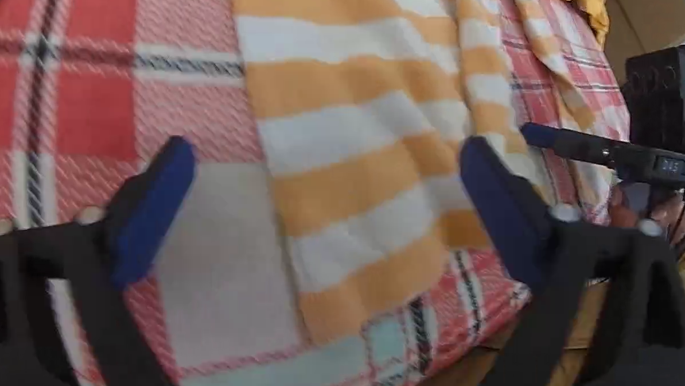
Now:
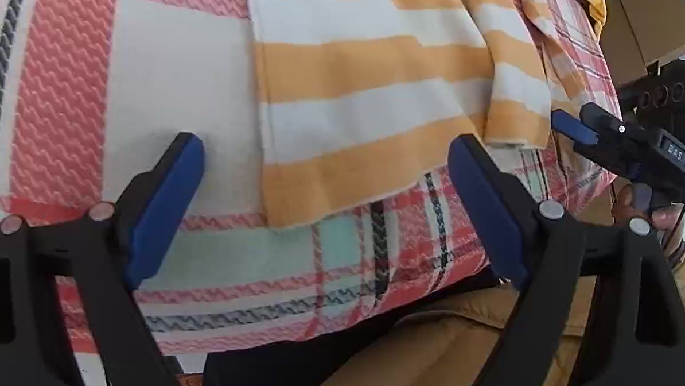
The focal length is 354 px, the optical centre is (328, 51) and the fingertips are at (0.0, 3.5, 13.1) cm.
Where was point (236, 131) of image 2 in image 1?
[275, 278]
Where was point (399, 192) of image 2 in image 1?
[431, 285]
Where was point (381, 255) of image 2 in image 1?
[422, 341]
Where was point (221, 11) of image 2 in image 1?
[249, 157]
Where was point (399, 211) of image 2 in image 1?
[434, 301]
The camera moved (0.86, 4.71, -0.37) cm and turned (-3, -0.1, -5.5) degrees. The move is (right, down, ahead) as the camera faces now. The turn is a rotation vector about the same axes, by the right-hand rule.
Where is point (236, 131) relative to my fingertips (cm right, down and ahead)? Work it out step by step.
Same point in image 1: (275, 278)
Lens distortion: too large to triangulate
Depth by eye ≈ 11.9 cm
Right of the camera ≈ -3.2 cm
Down from the camera ≈ 2.8 cm
From the fingertips = (right, down, depth) − fingertips = (-3.2, 2.8, 11.9) − (0.0, 3.5, 13.1) = (-3.2, -0.7, -1.2) cm
If I closed now, would that point be between the fingertips? maybe
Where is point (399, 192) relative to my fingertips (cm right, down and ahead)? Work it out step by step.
Same point in image 1: (431, 285)
Lens distortion: too large to triangulate
Depth by eye ≈ 14.6 cm
Right of the camera ≈ 3.1 cm
Down from the camera ≈ 6.3 cm
From the fingertips = (right, down, depth) − fingertips = (3.1, 6.3, 14.6) − (0.0, 3.5, 13.1) = (3.1, 2.8, 1.5) cm
If I closed now, would that point be between the fingertips? no
